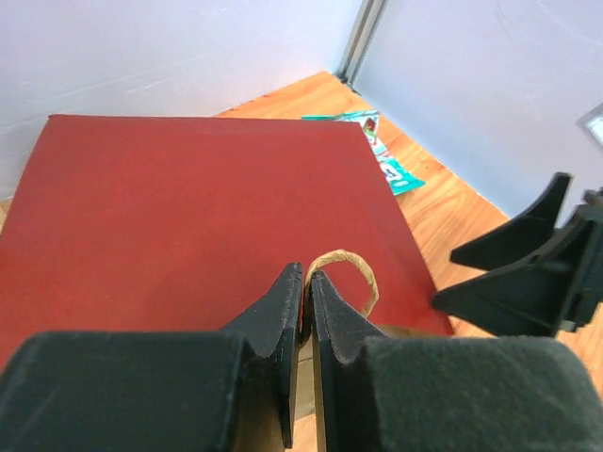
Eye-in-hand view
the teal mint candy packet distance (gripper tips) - 16.7in
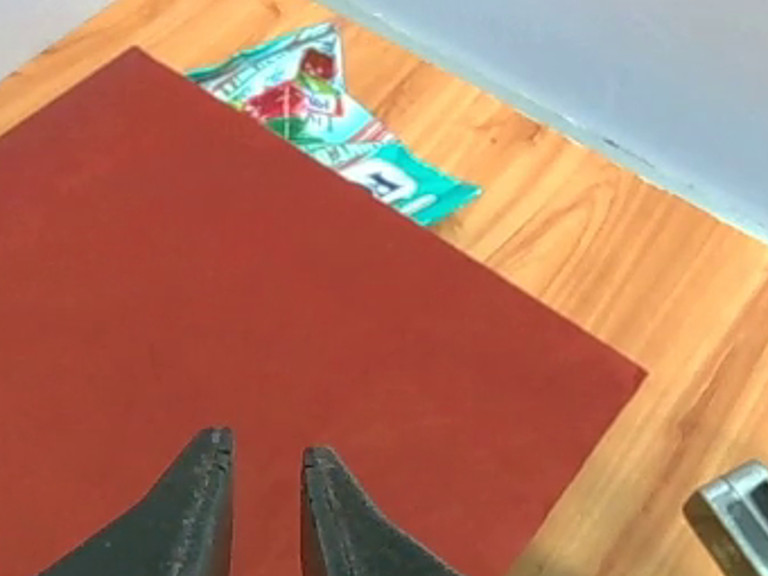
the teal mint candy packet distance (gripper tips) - 16.0in
